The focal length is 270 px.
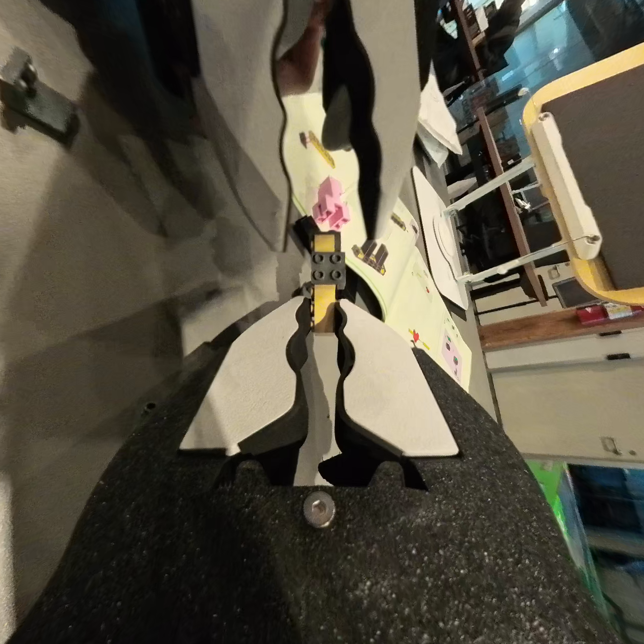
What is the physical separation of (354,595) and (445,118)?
2.116 feet

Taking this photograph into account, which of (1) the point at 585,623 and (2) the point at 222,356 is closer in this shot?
(1) the point at 585,623

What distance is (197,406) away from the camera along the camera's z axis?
7.3 cm

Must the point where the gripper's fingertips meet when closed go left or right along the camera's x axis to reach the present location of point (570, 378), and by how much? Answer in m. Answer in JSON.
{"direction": "right", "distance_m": 2.616}

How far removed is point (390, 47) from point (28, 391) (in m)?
0.16

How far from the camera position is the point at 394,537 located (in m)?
0.05

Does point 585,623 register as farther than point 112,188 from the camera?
No

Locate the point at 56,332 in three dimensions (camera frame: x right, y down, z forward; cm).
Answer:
(-8.5, 0.3, 8.6)

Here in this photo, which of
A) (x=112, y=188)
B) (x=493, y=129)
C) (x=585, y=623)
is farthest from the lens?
(x=493, y=129)

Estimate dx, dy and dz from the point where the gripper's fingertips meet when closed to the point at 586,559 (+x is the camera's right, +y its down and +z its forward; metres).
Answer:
(0.292, 0.272, 0.155)

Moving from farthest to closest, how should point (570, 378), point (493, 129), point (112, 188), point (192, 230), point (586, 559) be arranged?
point (493, 129) > point (570, 378) > point (586, 559) > point (192, 230) > point (112, 188)

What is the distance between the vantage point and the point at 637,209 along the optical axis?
301 mm

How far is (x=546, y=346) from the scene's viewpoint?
9.744 ft

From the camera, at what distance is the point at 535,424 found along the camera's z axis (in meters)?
2.97

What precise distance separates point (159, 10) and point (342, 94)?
0.229ft

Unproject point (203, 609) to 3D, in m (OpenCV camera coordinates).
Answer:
(-0.017, 0.041, 0.039)

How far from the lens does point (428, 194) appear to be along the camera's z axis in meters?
0.46

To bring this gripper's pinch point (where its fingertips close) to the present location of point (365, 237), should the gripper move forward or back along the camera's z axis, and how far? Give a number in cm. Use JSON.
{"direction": "forward", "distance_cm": 9.4}

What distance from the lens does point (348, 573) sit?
1.66 inches

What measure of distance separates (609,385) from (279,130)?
12.656 feet

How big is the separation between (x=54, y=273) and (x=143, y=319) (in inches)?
1.14

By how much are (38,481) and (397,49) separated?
0.18m

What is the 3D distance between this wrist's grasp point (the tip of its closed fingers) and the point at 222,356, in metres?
0.07

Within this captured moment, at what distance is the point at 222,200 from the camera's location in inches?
5.79

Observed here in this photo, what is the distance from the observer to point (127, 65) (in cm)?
12.5

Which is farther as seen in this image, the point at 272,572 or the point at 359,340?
the point at 359,340

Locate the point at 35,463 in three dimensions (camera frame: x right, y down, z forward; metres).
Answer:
(-0.081, 0.040, 0.077)
